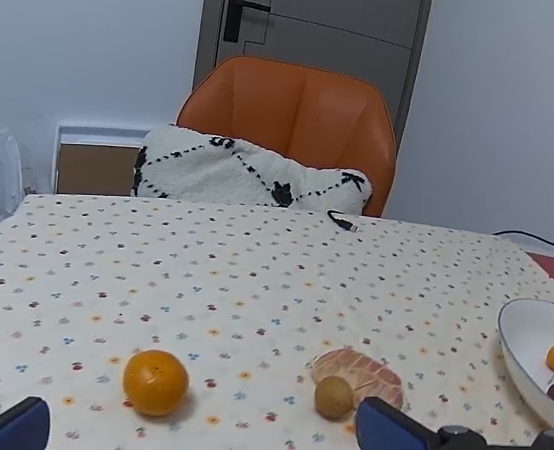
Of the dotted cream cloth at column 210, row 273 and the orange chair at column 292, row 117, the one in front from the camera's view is the dotted cream cloth.
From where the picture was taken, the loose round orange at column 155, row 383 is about 0.238 m away.
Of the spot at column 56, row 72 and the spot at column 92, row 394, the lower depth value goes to the spot at column 92, row 394.
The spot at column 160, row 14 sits 1.505 m from the camera.
